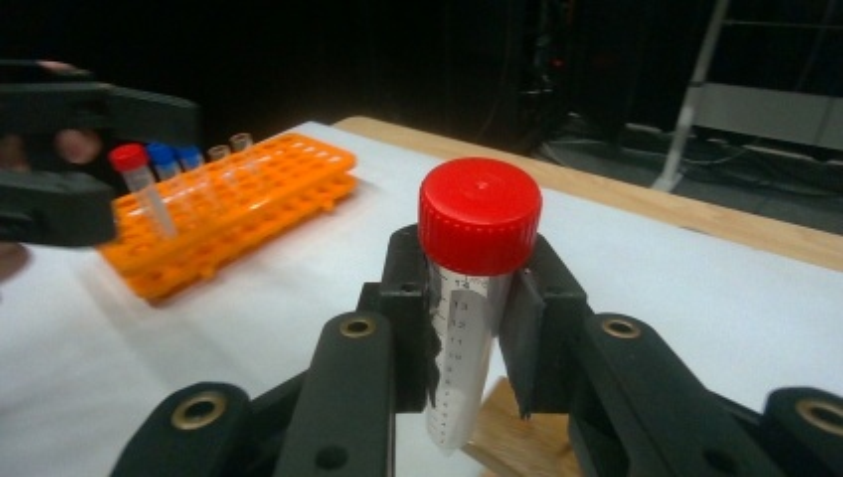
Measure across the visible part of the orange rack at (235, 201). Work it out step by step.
Physical size ≈ 23.7 cm
Opposite edges: (110, 262), (350, 154)
Size in the image = √((350 − 110)² + (262 − 154)²) = 263 px
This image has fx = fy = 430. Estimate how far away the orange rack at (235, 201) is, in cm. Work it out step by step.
Depth = focal length × physical size ÷ size in the image = 430 × 23.7 ÷ 263 = 38.7 cm
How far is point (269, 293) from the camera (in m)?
0.363
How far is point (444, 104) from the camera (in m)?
1.653
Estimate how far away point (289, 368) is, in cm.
29.8
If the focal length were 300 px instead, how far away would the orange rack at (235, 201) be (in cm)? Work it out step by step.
Depth = focal length × physical size ÷ size in the image = 300 × 23.7 ÷ 263 = 27.0 cm
